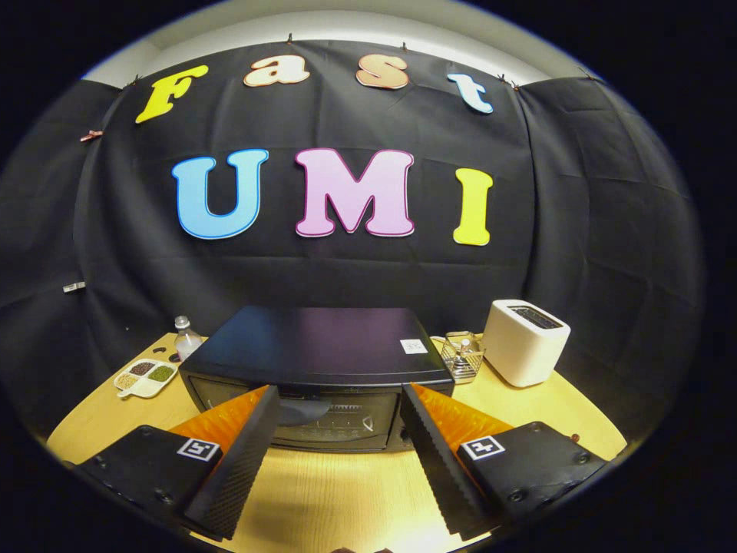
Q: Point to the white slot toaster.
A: (x=524, y=340)
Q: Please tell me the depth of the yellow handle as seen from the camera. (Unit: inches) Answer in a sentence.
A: The camera can't see the yellow handle from here.
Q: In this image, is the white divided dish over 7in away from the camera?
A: yes
